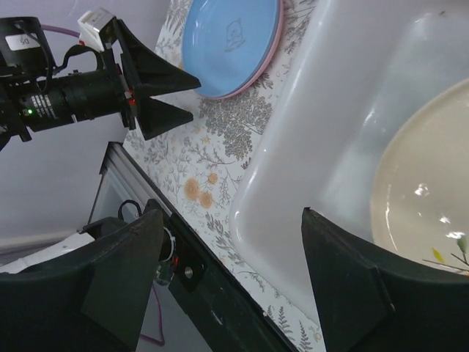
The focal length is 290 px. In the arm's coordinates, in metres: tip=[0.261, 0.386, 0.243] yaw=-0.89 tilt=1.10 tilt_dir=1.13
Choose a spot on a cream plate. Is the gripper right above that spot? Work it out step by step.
Cream plate: pixel (421, 191)
Where the gripper would land: (366, 205)
Offset right in the image: about 0.060 m
Offset up in the image: about 0.014 m
Image right, in the arm's axes = (cos(yaw), sin(yaw)) = (cos(-0.89), sin(-0.89)) = (0.629, -0.777)
Image up, in the arm's axes = (-sin(yaw), cos(yaw)) = (0.777, 0.629)
Move = offset right * image right + offset up * image up = 0.060 * (0.629, -0.777) + 0.014 * (0.777, 0.629) = (0.049, -0.038) m
Goal = tip + move = (0.261, 0.386) + (0.049, -0.038) = (0.310, 0.348) m
Distance to move = sqrt(0.049^2 + (-0.038)^2) = 0.062 m
Lined up (within 0.02 m)? 0.062 >= 0.02, so no
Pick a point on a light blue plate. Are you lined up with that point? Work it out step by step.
Light blue plate: pixel (229, 36)
Where the gripper would land: (366, 205)
Offset right in the image: about -0.185 m
Offset up in the image: about 0.254 m
Image right, in the arm's axes = (cos(yaw), sin(yaw)) = (cos(-0.89), sin(-0.89)) = (0.629, -0.777)
Image up, in the arm's axes = (-sin(yaw), cos(yaw)) = (0.777, 0.629)
Move = offset right * image right + offset up * image up = -0.185 * (0.629, -0.777) + 0.254 * (0.777, 0.629) = (0.081, 0.304) m
Goal = tip + move = (0.261, 0.386) + (0.081, 0.304) = (0.342, 0.690) m
Distance to move = sqrt(0.081^2 + 0.304^2) = 0.315 m
Lined up (within 0.02 m)? 0.315 >= 0.02, so no
